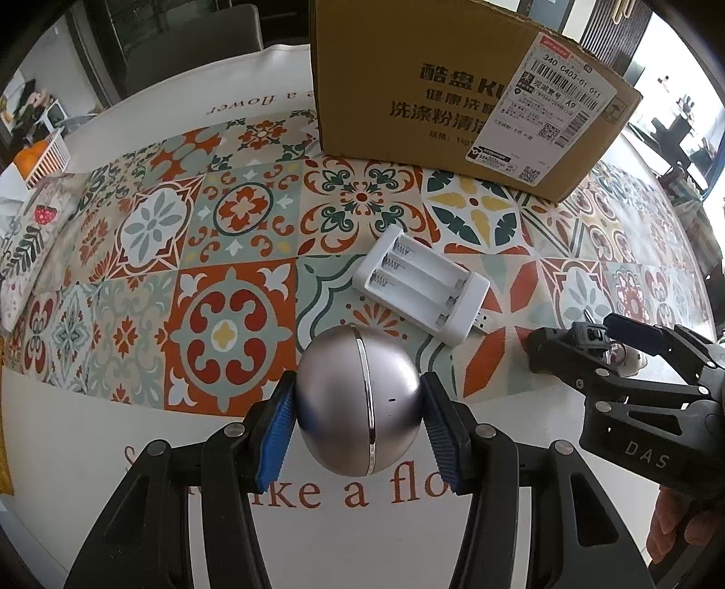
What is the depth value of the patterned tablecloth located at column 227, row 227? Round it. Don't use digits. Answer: seven inches
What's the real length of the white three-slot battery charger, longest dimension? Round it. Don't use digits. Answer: three inches
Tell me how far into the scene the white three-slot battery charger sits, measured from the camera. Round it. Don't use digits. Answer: seven inches
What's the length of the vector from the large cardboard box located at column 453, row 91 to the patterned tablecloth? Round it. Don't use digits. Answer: seven inches
